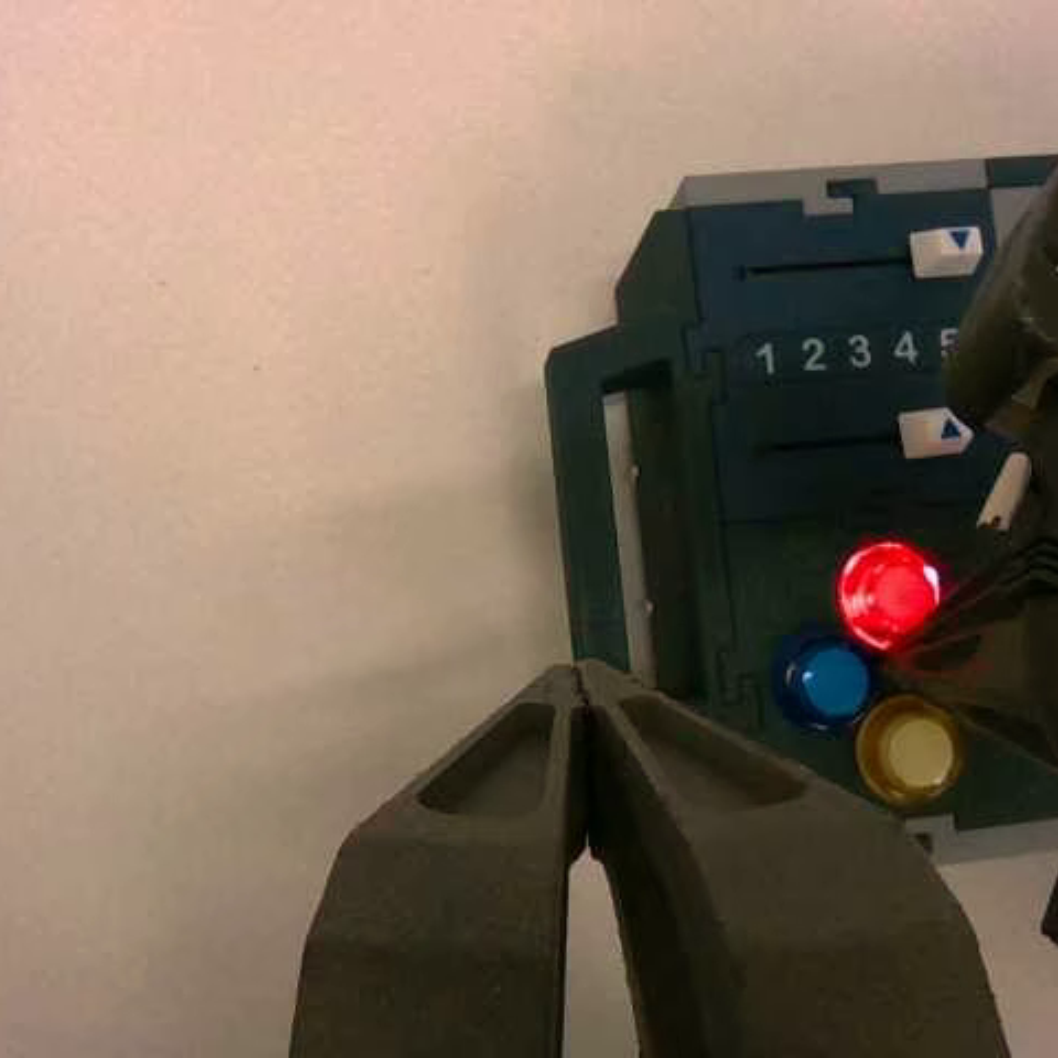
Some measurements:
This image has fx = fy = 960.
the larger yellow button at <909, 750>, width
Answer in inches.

1.2 in

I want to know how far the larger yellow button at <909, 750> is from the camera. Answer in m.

0.281 m

